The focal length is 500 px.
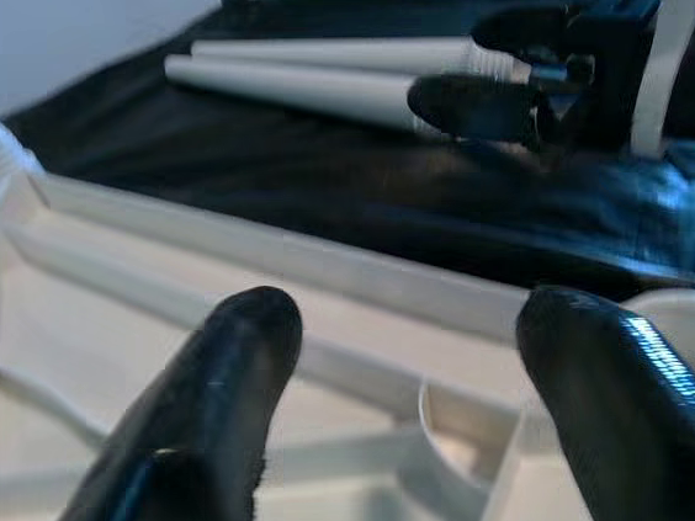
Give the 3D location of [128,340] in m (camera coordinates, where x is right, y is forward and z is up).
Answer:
(-0.104, 0.243, -0.038)

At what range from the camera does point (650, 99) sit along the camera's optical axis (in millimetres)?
161

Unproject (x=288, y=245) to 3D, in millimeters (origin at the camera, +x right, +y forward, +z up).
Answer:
(-28, 246, 7)

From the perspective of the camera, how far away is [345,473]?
0.17 metres

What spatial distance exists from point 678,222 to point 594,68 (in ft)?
0.34

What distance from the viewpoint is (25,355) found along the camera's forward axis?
0.831 feet

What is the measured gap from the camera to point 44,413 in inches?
8.94

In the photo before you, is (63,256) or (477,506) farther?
(63,256)

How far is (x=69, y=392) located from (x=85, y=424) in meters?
0.02

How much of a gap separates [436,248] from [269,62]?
30.5cm

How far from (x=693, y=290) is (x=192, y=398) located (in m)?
0.20

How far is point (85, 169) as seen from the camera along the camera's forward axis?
0.42 m

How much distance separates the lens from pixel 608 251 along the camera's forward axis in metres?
0.22

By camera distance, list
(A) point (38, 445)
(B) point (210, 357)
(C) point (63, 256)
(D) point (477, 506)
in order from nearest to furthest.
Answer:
(B) point (210, 357), (D) point (477, 506), (A) point (38, 445), (C) point (63, 256)

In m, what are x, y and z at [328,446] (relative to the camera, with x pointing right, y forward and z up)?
(-0.007, 0.177, -0.066)

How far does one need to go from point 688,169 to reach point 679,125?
12.2 cm

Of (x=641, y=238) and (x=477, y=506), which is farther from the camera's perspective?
(x=641, y=238)

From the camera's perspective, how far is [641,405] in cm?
6.2

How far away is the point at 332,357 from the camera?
0.652 ft

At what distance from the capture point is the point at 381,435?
0.17 m

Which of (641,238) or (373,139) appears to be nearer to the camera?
(641,238)

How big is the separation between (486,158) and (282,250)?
13.3 cm

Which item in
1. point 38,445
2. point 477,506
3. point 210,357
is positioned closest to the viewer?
point 210,357
